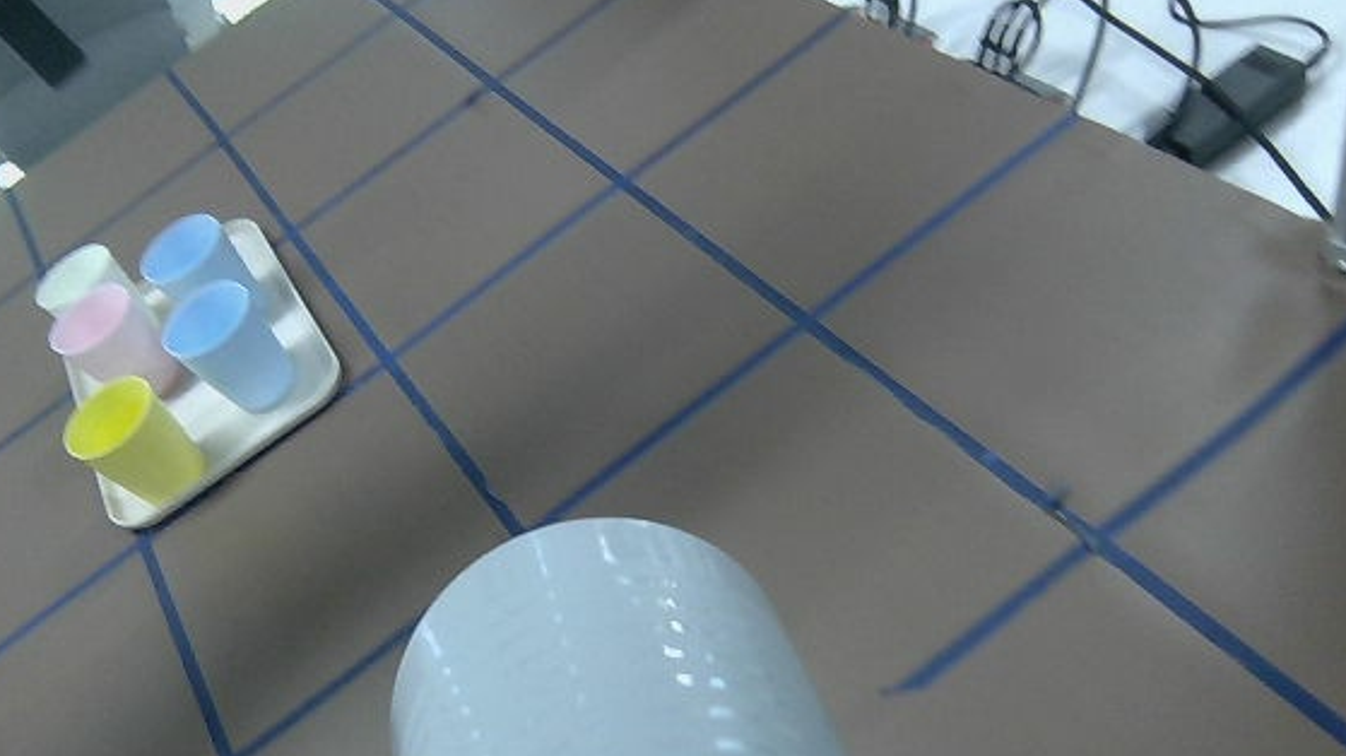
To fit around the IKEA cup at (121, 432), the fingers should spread 7 centimetres.
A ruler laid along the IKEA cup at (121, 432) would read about 10 centimetres.
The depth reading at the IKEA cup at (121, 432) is 88 centimetres.
